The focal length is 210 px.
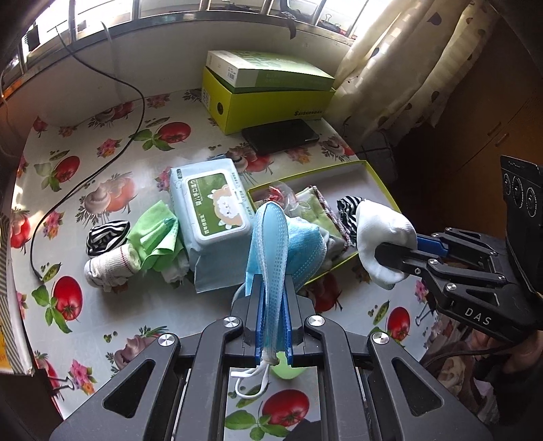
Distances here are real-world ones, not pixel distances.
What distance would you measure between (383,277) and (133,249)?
0.917 ft

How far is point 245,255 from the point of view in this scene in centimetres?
24.3

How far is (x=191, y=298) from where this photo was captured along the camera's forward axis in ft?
0.804

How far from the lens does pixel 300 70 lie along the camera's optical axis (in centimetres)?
32.2

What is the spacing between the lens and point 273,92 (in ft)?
1.080

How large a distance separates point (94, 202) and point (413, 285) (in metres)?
0.615

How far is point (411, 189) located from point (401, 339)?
86.1cm

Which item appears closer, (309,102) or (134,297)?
(134,297)

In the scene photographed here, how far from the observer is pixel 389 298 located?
0.320 m

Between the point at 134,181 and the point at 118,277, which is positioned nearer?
the point at 118,277

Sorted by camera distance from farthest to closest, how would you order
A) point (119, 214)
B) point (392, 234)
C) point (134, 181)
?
point (134, 181)
point (119, 214)
point (392, 234)

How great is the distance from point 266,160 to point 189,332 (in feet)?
1.020

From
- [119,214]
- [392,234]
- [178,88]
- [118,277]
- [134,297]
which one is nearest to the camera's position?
[392,234]

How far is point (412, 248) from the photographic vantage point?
132 millimetres

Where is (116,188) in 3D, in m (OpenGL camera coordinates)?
(-0.253, 0.065, -0.272)

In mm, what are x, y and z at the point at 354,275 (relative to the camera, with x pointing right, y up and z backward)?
(141, -80, -320)

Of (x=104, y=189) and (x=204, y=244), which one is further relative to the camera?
(x=104, y=189)

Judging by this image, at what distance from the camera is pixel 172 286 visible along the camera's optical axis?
0.802ft

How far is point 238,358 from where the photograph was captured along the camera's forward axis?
6.6 cm

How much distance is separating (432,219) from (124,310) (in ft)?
3.898

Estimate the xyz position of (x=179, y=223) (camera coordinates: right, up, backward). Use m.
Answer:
(-0.109, 0.005, -0.235)

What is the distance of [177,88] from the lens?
1.261ft

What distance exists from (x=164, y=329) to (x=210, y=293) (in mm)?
82
